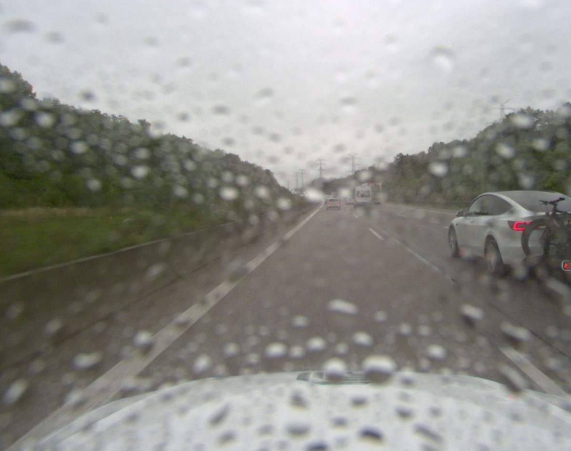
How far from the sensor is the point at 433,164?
238 ft

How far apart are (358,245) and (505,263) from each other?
6648 mm

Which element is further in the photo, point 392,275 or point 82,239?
point 392,275

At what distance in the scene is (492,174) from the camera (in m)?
47.2

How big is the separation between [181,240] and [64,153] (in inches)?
2992

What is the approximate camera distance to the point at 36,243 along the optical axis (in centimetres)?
655

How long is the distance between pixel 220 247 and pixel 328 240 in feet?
17.0

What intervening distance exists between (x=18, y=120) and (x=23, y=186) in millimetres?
17834

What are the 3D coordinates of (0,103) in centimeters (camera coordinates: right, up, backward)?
(-3814, 1652, -6638)

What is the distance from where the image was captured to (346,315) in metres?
5.97

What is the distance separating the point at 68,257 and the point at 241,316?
92.2 inches

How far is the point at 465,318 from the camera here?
5.72 metres

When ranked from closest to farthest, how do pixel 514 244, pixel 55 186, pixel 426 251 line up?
pixel 514 244, pixel 426 251, pixel 55 186

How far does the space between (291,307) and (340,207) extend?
49.0 metres

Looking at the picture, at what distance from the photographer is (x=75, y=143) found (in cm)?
7788

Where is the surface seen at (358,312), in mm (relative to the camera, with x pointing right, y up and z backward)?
(991, -1111, -6115)

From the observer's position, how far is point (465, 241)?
10.1 m

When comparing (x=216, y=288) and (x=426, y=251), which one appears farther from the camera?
(x=426, y=251)

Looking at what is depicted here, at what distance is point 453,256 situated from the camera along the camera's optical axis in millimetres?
11438

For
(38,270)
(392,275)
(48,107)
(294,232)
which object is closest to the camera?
(38,270)

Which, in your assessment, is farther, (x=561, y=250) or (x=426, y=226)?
(x=426, y=226)

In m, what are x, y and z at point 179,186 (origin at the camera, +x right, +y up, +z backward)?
(-2.96, 1.14, -13.67)

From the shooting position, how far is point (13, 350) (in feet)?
15.4
